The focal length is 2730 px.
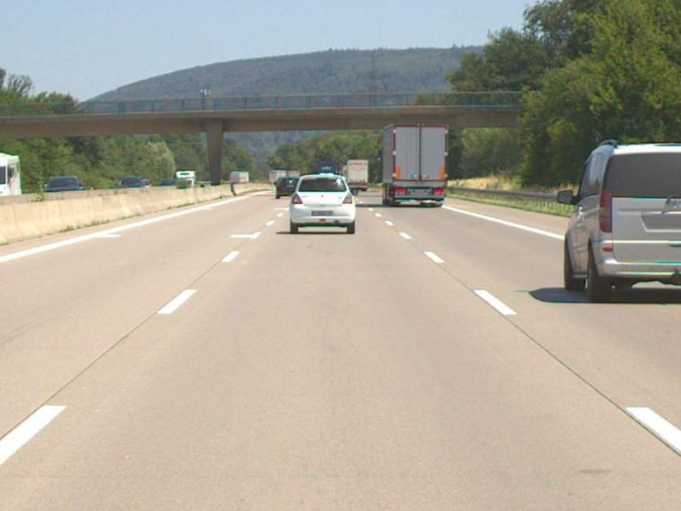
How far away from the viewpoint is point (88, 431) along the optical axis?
16.1 meters

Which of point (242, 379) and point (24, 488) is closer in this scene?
point (24, 488)

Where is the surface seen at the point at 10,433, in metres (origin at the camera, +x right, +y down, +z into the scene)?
(-1.94, 1.04, 16.10)

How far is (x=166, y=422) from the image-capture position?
1679cm

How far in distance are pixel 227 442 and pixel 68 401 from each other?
2.84 meters

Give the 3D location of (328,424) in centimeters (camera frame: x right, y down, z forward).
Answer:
(-7, 103, 1676)

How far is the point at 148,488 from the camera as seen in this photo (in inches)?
528

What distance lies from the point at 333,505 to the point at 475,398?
598 centimetres

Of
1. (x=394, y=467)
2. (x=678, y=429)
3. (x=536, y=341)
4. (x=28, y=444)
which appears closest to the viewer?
(x=394, y=467)

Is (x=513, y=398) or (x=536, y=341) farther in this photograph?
(x=536, y=341)

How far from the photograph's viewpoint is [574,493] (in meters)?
13.1

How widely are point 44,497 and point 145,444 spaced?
2624 mm

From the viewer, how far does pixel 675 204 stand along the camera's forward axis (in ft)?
100

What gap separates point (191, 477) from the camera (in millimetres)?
13848

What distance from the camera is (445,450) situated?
15141 millimetres

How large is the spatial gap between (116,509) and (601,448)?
3.66 m

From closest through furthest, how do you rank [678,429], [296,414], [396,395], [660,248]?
[678,429] < [296,414] < [396,395] < [660,248]

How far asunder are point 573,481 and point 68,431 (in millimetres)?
3668

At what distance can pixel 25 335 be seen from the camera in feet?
84.7

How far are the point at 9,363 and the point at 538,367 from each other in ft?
13.9

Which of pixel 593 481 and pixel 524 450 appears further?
pixel 524 450

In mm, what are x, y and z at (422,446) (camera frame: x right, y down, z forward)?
(463, 1067, 15369)

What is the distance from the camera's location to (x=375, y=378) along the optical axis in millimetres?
20167
